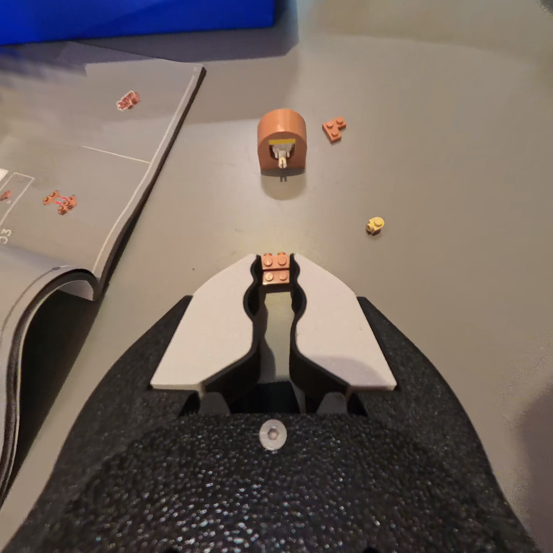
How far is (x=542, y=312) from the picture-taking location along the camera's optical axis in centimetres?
13.5

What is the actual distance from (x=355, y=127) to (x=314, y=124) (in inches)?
1.20

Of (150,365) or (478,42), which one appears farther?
(478,42)

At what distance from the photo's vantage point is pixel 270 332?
14.0 cm

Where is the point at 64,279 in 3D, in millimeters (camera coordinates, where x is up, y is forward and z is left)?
(-2, 123, 113)

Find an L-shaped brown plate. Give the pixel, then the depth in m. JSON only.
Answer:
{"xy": [334, 128], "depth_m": 0.167}

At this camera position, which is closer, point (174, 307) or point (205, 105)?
point (174, 307)

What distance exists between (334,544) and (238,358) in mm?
42

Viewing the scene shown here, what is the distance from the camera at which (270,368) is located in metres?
0.135

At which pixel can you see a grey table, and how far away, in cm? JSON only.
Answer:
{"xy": [419, 269], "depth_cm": 14.5}

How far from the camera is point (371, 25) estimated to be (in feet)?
0.631

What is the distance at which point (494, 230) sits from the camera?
148 millimetres

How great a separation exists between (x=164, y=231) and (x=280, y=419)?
0.478ft

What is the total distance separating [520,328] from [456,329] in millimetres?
35

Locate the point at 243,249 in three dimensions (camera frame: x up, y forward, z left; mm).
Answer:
(18, 153, 22)

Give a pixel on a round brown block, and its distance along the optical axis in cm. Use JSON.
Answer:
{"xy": [281, 140], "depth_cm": 14.1}

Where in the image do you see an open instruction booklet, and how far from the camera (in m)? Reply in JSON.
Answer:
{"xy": [90, 179], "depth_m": 0.165}

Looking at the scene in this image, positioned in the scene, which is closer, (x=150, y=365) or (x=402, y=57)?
(x=150, y=365)

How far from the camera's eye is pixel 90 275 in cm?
13.8

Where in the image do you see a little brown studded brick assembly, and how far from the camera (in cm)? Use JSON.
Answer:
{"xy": [276, 269], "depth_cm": 13.2}

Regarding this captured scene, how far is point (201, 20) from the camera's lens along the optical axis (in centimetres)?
18.8

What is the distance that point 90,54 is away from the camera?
196 millimetres

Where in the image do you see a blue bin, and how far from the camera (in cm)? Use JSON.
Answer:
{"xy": [134, 18], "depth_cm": 18.6}
